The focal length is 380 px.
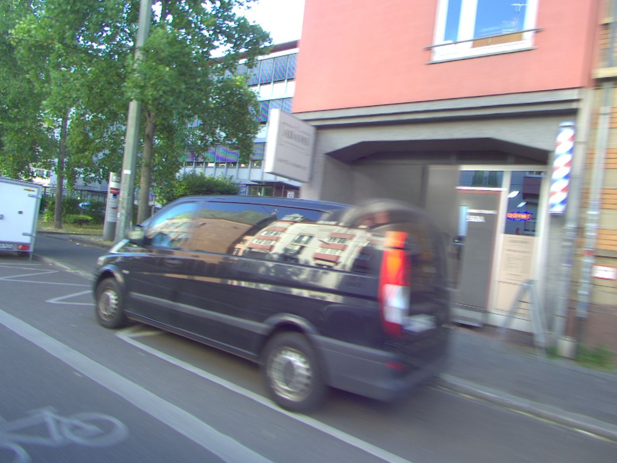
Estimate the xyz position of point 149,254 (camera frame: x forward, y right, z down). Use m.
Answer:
(4.81, -1.94, 0.28)

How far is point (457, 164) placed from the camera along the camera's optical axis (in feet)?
27.1

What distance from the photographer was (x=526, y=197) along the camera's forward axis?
14.6 metres

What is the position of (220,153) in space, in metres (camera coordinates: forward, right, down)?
(34.16, -7.63, -6.57)

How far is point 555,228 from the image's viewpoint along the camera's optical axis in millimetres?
6080

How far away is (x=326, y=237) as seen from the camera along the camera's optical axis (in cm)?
321

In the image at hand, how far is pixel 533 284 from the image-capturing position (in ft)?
19.8

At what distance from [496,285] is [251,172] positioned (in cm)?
2668

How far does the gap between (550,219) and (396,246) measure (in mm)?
4704

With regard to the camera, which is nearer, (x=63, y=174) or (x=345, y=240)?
(x=345, y=240)

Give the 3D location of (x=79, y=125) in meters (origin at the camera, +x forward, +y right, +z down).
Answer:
(15.73, -8.97, -4.00)

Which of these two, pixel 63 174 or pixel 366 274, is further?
pixel 63 174

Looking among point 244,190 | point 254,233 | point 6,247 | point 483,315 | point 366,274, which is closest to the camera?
point 366,274

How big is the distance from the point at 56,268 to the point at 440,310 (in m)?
10.4

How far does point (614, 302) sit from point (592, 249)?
32.6 inches

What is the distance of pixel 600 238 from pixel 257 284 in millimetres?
5442

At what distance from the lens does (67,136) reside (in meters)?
16.5

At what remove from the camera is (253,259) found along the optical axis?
3757mm

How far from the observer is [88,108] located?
16.4 m

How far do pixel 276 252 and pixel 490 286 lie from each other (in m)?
5.55

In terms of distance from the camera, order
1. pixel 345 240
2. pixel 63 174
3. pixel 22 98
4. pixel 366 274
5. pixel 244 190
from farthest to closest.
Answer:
pixel 244 190 → pixel 63 174 → pixel 22 98 → pixel 345 240 → pixel 366 274

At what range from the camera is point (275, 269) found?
351 centimetres

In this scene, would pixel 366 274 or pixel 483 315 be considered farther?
pixel 483 315
